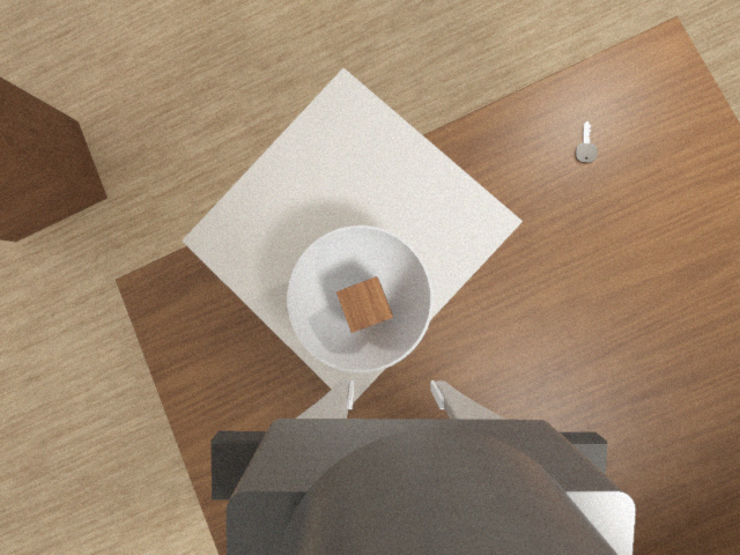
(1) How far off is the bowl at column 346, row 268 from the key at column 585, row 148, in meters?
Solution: About 0.364 m.
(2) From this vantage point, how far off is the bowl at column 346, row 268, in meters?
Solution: About 0.504 m.
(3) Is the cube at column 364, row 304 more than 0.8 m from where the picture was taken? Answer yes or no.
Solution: No.
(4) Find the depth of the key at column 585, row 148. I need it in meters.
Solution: About 0.496 m.
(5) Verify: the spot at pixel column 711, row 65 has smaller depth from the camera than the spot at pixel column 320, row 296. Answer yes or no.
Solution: No.
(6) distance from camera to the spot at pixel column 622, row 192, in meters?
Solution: About 0.491 m.
